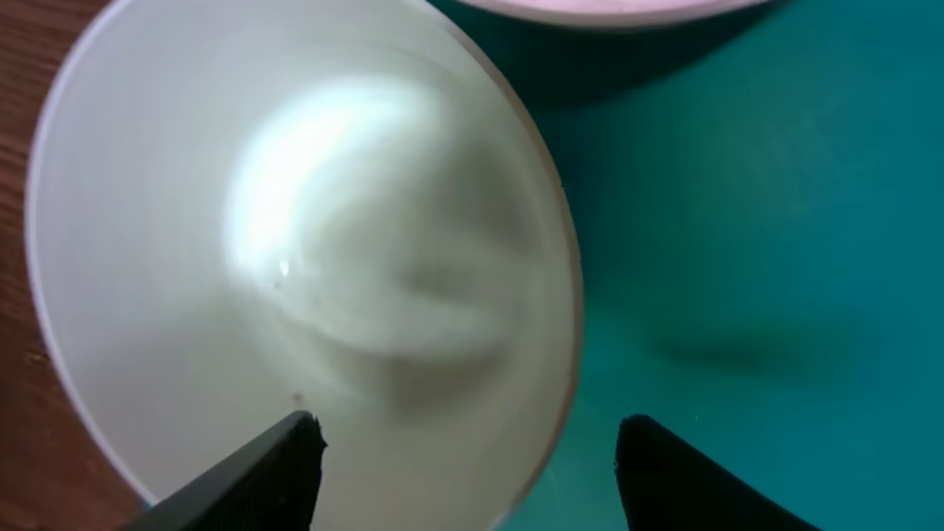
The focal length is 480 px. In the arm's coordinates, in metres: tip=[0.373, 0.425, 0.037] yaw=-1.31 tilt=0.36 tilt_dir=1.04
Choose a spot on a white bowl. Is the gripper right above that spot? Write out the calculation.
White bowl: at (188, 73)
Spot straight below the gripper: (488, 396)
Gap right in the picture ≈ -0.060 m
Gap up in the picture ≈ 0.072 m
Picture right, in the arm's axes = (cos(yaw), sin(yaw)) = (cos(-1.31), sin(-1.31)) = (0.258, -0.966)
Picture up, in the arm's axes = (-sin(yaw), cos(yaw)) = (0.966, 0.258)
Move = gap right × picture right + gap up × picture up = -0.060 × (0.258, -0.966) + 0.072 × (0.966, 0.258) = (0.054, 0.077) m
Target = tip + move = (0.373, 0.425) + (0.054, 0.077) = (0.427, 0.502) m
Length of the move = √(0.054² + 0.077²) = 0.094 m
Lined up (within 0.02 m)? 0.094 ≥ 0.02, so no
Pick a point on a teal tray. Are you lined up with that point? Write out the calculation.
Teal tray: at (742, 127)
Spot straight below the gripper: (488, 396)
Gap right in the picture ≈ 0.054 m
Gap up in the picture ≈ 0.062 m
Picture right, in the arm's axes = (cos(yaw), sin(yaw)) = (cos(-1.31), sin(-1.31)) = (0.258, -0.966)
Picture up, in the arm's axes = (-sin(yaw), cos(yaw)) = (0.966, 0.258)
Move = gap right × picture right + gap up × picture up = 0.054 × (0.258, -0.966) + 0.062 × (0.966, 0.258) = (0.074, -0.036) m
Target = tip + move = (0.373, 0.425) + (0.074, -0.036) = (0.447, 0.389) m
Length of the move = √(0.074² + (-0.036)²) = 0.082 m
Lined up (within 0.02 m)? 0.082 ≥ 0.02, so no
